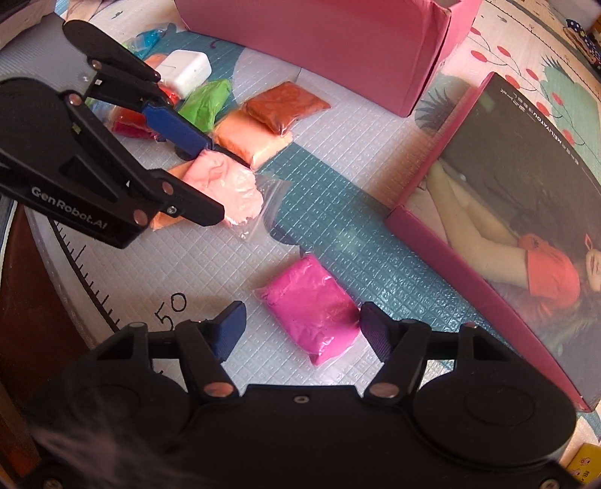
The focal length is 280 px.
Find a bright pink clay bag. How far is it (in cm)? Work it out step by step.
Position in the image: (314, 309)
Edge pixels: (284, 272), (346, 349)
Apparent span = √((346 − 284)² + (349 − 272)²) = 99 px
True span ≈ 5.8 cm
Distance = focal length × true span / apparent span = 280 × 5.8 / 99 = 16.4 cm
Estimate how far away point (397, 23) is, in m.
0.13
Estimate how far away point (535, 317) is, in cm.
13.2
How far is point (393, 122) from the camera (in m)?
0.20
